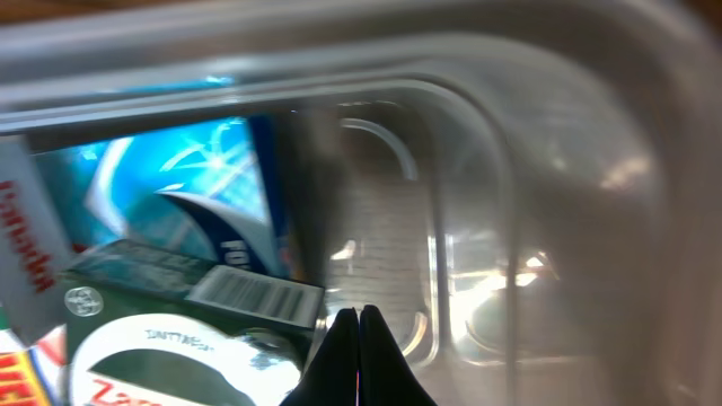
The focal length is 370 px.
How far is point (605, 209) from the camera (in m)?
0.13
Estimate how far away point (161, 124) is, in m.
0.13
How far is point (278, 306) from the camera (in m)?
0.10
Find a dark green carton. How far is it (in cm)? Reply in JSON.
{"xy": [192, 327], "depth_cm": 8.9}
